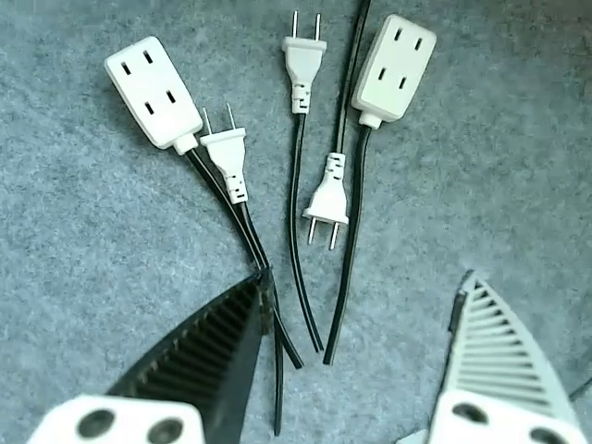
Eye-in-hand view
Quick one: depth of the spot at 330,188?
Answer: Estimated at 22.5 centimetres.
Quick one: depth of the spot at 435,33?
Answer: Estimated at 24.6 centimetres.
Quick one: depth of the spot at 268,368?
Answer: Estimated at 23.1 centimetres.
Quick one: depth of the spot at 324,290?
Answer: Estimated at 23.4 centimetres.
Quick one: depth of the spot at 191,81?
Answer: Estimated at 22.6 centimetres.
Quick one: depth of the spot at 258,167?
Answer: Estimated at 23.1 centimetres.
